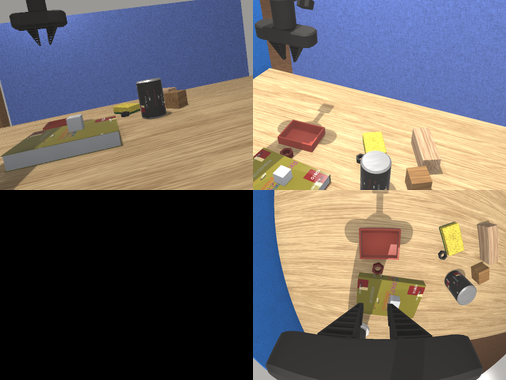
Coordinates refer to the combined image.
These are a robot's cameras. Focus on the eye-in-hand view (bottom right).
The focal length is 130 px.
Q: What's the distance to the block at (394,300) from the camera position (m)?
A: 0.403 metres
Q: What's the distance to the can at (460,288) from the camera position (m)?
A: 0.335 metres
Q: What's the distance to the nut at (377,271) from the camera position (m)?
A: 0.407 metres
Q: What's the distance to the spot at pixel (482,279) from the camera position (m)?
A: 0.368 metres
